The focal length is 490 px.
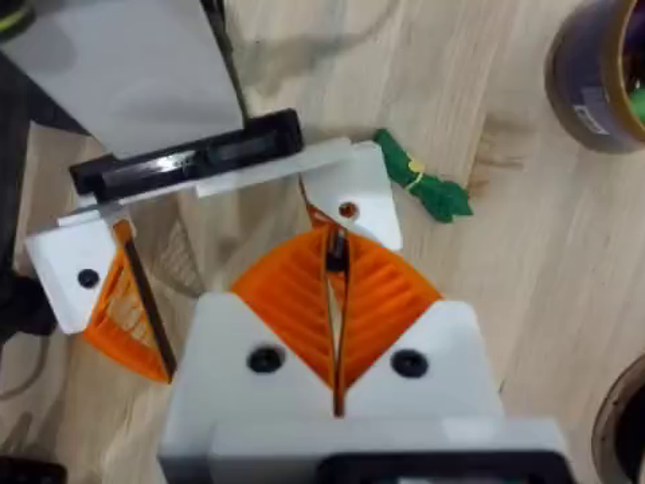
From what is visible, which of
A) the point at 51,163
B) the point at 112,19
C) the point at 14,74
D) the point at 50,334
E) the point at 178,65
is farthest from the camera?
the point at 14,74

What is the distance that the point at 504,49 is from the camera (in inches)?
16.10

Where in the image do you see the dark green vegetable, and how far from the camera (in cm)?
(425, 188), 40.7 cm

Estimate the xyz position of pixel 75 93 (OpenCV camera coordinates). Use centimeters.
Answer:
(-8.0, -4.8, 15.9)

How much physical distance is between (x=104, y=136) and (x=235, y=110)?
52mm

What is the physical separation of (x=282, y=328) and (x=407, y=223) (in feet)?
0.97

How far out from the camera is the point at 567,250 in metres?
0.45

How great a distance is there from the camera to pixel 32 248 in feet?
0.76

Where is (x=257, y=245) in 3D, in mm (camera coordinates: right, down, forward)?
(-56, 3, 421)

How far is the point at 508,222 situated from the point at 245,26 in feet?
0.92

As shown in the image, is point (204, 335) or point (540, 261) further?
point (540, 261)

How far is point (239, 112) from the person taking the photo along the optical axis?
0.673 ft

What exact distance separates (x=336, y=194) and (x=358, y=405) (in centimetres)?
12.8

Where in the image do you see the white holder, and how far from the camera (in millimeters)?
(351, 202), 236 millimeters

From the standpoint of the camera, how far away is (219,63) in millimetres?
181

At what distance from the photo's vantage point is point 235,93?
199 mm

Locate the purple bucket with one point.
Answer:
(640,82)

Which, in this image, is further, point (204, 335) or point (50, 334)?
point (50, 334)

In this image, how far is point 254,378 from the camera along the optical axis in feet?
0.43

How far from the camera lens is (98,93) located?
0.534 ft
